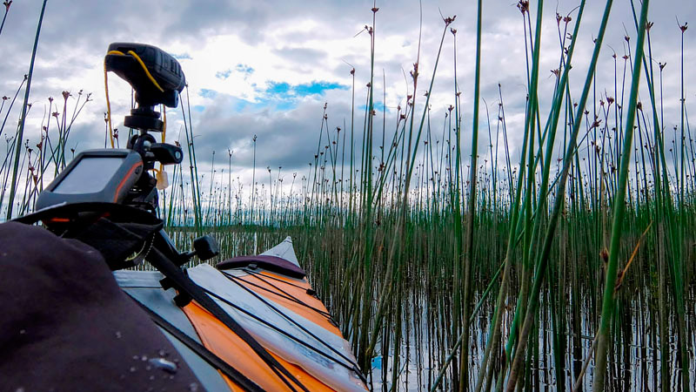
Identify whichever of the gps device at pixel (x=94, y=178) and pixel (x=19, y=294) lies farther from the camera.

The gps device at pixel (x=94, y=178)

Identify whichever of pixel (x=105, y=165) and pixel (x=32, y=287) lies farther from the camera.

Pixel (x=105, y=165)

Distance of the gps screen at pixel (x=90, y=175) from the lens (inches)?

17.9 inches

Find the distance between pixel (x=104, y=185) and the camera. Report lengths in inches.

17.4 inches

